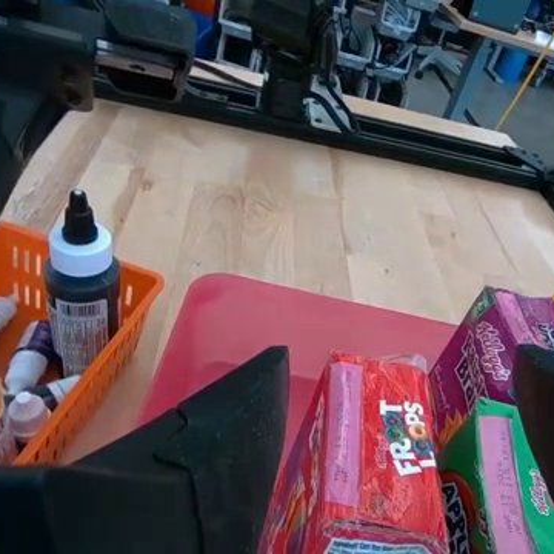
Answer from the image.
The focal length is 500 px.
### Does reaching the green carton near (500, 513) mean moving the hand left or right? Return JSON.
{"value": "right"}

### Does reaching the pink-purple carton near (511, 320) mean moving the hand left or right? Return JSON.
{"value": "right"}

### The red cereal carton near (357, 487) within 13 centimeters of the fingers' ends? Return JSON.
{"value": true}

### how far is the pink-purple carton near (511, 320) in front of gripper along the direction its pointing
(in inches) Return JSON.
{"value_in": 4.9}

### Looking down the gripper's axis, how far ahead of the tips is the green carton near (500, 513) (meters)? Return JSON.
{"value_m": 0.032}

